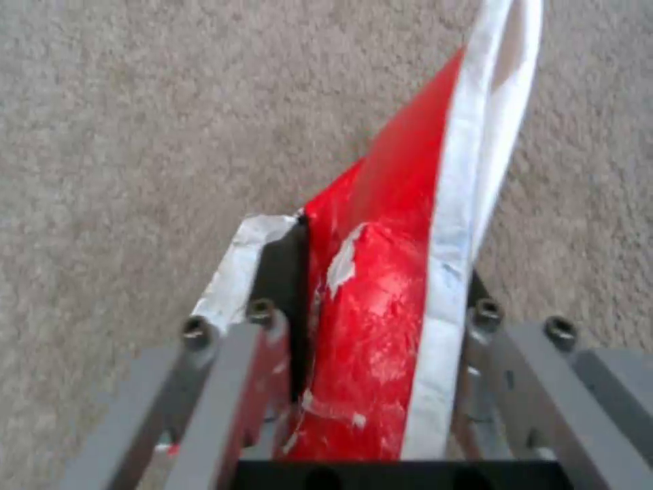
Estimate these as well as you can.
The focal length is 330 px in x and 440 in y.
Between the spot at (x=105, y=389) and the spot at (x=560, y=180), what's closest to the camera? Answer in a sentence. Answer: The spot at (x=105, y=389) is closest.
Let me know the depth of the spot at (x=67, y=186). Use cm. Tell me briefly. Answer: Roughly 12.8 cm.
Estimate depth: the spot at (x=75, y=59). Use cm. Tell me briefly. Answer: Depth: 13.8 cm.
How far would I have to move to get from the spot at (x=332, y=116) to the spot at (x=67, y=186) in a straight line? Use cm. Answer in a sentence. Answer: The distance is about 10.7 cm.
